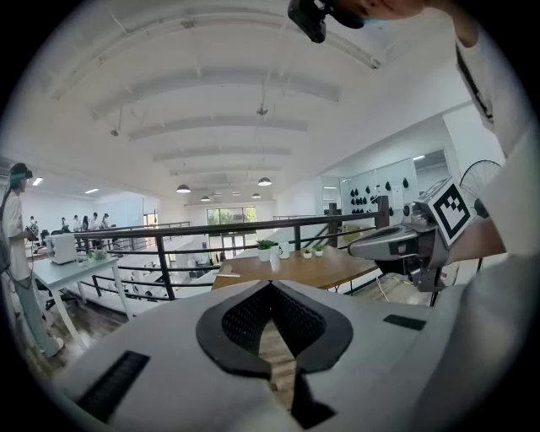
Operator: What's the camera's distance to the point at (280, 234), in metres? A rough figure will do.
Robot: 2.61 metres.
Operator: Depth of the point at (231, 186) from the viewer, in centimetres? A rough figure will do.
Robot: 671 centimetres.
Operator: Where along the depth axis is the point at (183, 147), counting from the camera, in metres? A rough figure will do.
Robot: 3.65 metres.
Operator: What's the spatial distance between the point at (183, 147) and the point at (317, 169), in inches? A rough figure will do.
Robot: 180 inches.
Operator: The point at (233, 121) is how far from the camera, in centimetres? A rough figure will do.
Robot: 299 centimetres.
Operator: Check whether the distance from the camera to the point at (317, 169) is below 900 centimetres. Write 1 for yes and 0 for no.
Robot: 1
